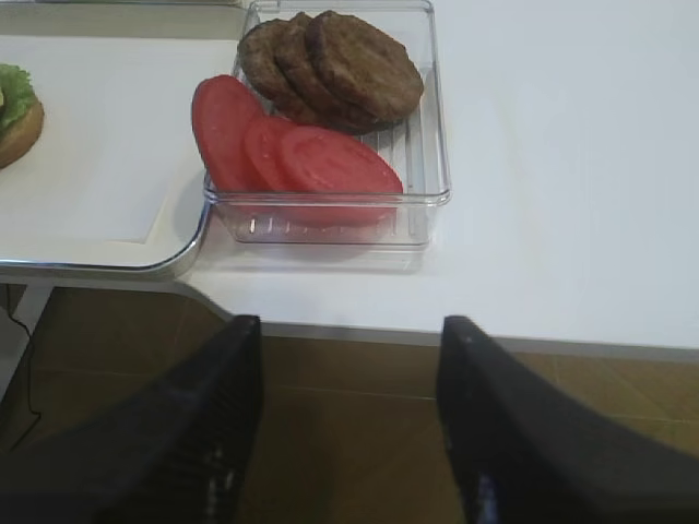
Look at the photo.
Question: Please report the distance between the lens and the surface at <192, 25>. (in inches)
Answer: 16.9 in

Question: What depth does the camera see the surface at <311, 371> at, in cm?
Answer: 113.2 cm

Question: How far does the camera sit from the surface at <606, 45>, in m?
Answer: 0.410 m

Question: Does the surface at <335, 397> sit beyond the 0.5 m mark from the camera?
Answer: yes

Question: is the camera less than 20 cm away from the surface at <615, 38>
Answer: no

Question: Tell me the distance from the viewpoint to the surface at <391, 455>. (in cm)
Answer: 105.4 cm

